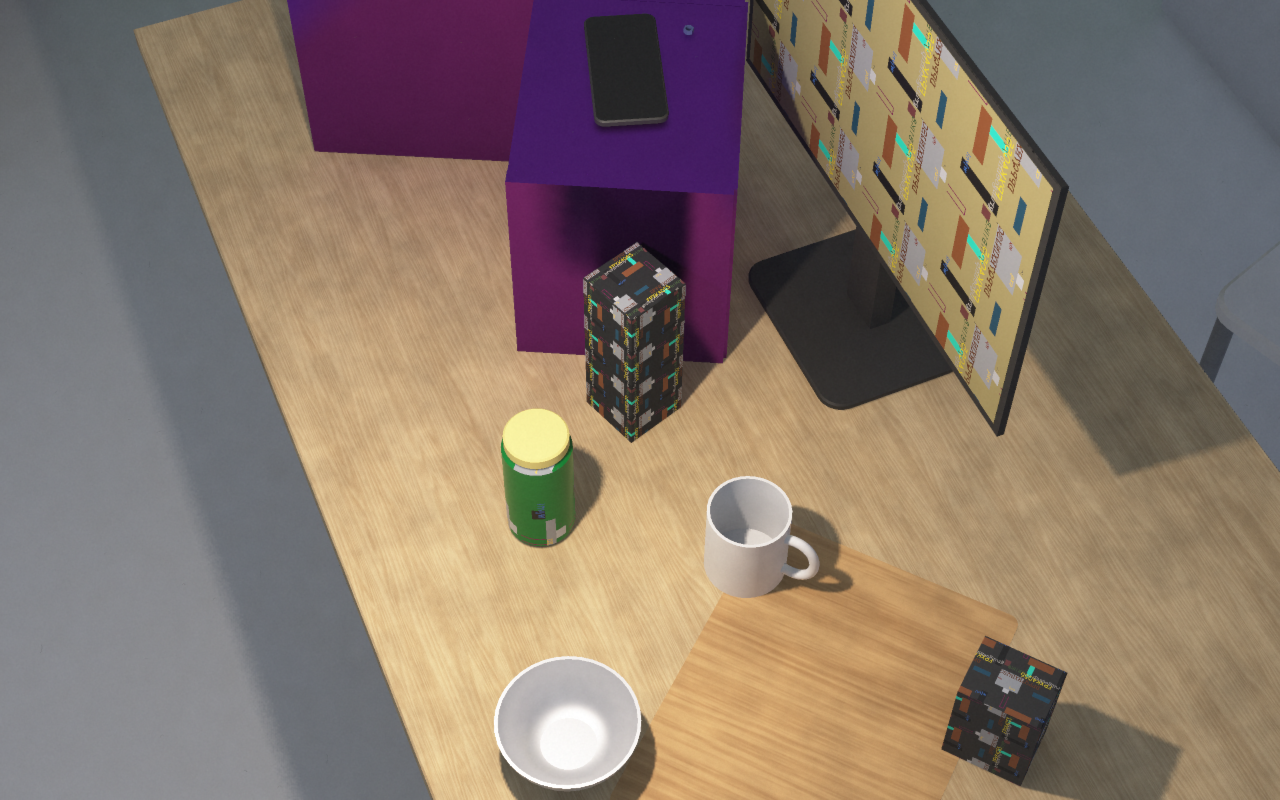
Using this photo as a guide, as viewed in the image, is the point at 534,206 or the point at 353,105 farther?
the point at 353,105

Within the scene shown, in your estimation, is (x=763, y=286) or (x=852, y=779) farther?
(x=763, y=286)

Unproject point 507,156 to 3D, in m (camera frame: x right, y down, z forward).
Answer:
(-0.155, -0.284, 2.286)

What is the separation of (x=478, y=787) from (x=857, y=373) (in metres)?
0.61

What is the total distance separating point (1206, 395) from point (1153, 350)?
77 millimetres

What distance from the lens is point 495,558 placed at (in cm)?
196.9

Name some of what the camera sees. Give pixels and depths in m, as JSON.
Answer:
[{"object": "box", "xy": [1003, 710], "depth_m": 1.740}, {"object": "monitor", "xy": [910, 203], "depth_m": 1.901}]

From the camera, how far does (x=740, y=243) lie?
2.22 metres

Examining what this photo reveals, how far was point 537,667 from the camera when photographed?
6.041 feet

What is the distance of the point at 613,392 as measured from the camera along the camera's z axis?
201.8 cm

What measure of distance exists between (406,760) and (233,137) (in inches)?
36.55

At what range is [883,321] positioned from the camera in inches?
84.05

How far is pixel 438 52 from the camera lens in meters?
2.16

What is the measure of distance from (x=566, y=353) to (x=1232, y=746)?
2.597 ft

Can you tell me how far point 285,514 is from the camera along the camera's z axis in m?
2.98

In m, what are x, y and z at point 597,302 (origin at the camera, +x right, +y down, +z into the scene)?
(-0.042, -0.096, 1.928)

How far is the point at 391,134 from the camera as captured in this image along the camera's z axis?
2.27 m
